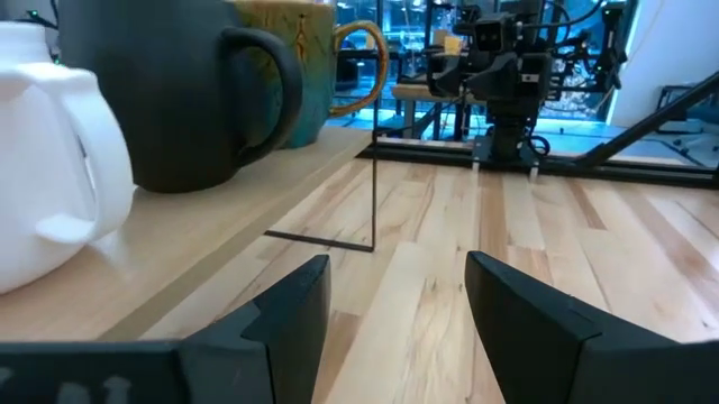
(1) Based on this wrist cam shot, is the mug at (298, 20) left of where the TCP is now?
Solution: Yep
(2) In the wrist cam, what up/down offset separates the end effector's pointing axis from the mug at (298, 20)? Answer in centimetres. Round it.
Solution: Up by 9 centimetres
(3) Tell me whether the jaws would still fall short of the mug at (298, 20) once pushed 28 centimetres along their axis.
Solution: Nope
